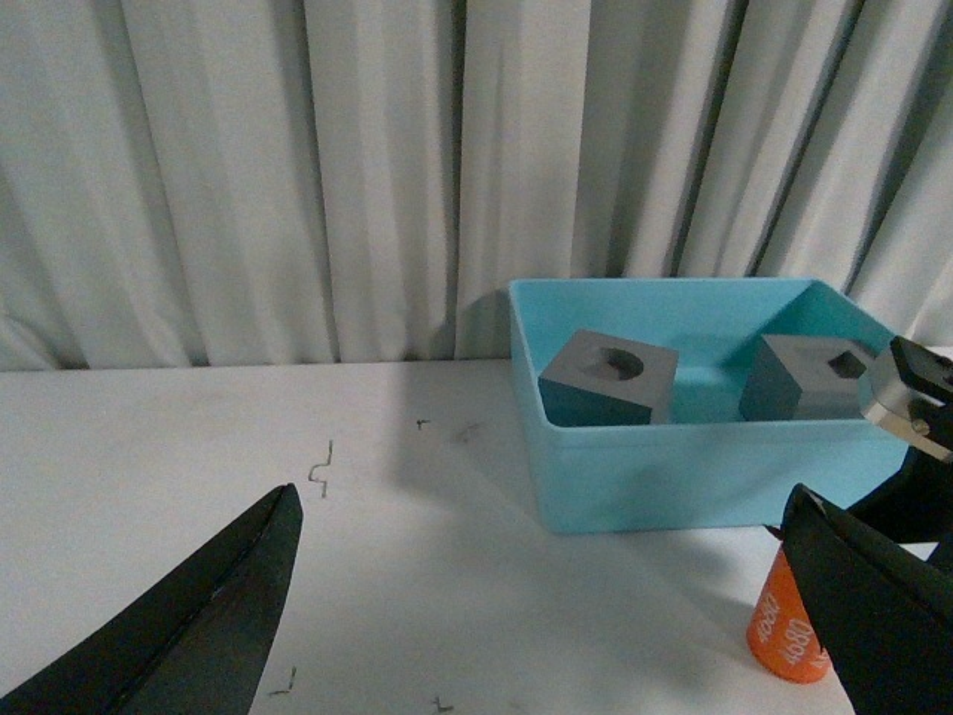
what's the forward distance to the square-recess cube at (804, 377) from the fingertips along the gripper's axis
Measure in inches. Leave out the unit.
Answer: 12.5
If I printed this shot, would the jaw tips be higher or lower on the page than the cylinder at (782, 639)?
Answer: Higher.
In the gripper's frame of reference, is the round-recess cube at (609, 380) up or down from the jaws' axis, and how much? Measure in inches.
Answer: down: 6.6
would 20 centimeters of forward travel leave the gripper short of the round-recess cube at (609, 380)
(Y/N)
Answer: Y.
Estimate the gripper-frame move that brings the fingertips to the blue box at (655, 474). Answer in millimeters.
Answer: right: 111, then down: 191, then forward: 229
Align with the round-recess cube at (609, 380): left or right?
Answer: right
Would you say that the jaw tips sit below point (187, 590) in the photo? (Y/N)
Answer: N.
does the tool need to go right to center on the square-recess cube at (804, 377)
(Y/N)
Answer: Y.
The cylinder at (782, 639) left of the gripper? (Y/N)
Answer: N.
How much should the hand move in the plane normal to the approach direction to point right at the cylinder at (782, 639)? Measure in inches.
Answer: right: 6.3, then down: 8.8
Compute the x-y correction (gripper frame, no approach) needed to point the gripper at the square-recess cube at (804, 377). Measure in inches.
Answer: right: 9.8, then down: 6.6
